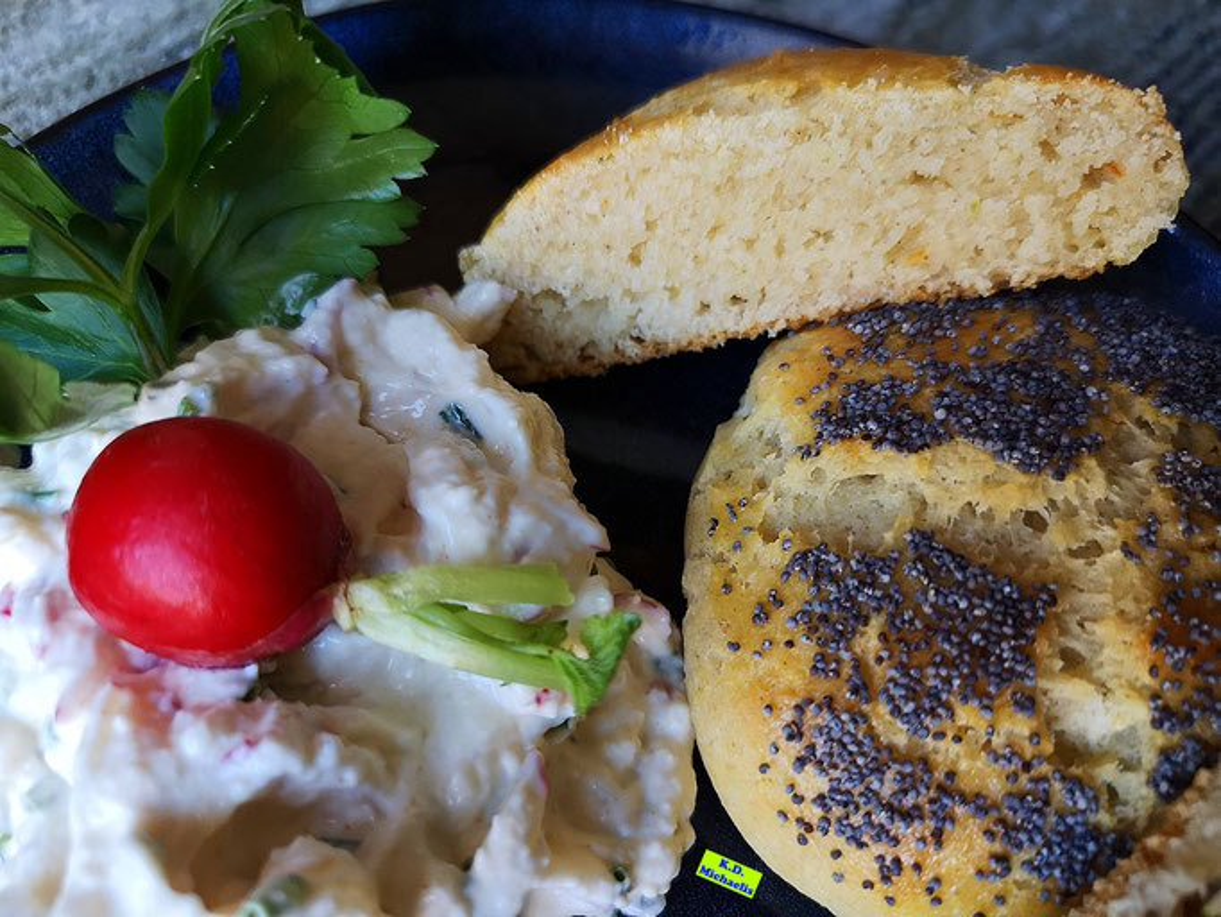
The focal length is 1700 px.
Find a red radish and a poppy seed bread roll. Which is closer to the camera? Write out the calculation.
Red radish: pixel (204, 543), depth: about 16.7 cm
Poppy seed bread roll: pixel (820, 199), depth: about 21.1 cm
Depths: 16.7 < 21.1
Answer: red radish
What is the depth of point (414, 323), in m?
0.20
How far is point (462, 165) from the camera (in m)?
0.23
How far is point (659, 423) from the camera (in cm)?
22.5
